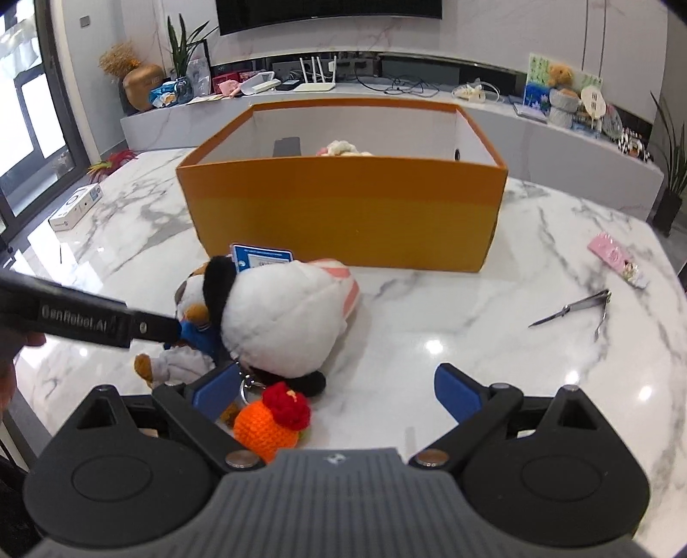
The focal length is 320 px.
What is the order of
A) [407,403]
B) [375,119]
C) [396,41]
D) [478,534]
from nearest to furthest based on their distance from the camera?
1. [478,534]
2. [407,403]
3. [375,119]
4. [396,41]

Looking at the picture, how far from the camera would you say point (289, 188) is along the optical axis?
261 mm

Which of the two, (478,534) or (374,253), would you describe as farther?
(374,253)

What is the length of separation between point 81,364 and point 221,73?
206.0 cm

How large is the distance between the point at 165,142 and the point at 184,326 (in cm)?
220.3

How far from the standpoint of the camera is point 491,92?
120.1 centimetres

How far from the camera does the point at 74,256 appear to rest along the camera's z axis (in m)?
0.378

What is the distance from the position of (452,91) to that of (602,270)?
1350 mm

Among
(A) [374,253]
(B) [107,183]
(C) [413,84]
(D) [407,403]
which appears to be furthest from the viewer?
(C) [413,84]

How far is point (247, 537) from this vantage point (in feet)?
0.116

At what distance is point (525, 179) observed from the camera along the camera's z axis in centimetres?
122.6

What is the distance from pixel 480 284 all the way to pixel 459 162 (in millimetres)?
125

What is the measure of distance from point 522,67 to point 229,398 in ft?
5.553

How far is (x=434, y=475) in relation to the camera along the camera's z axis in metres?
0.050

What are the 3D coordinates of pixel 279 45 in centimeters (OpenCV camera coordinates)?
(-32.6, -134.5, 138.2)

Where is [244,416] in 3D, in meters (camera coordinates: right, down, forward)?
(-0.056, 0.077, 0.179)

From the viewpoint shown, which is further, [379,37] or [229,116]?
[229,116]

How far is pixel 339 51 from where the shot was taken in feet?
4.363

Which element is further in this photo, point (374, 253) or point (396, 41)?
point (396, 41)

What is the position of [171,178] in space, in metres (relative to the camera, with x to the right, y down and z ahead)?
(-0.310, -0.205, 0.516)

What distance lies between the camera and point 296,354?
7.75 inches

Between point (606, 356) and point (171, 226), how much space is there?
0.539 m

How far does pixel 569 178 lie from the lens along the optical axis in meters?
1.117
